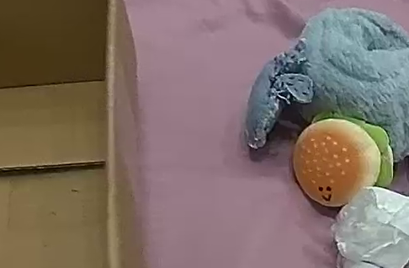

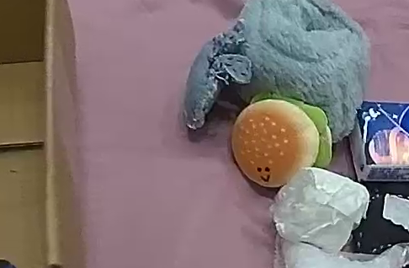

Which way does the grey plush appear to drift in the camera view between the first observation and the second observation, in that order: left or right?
left
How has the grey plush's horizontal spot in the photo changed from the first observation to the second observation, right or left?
left
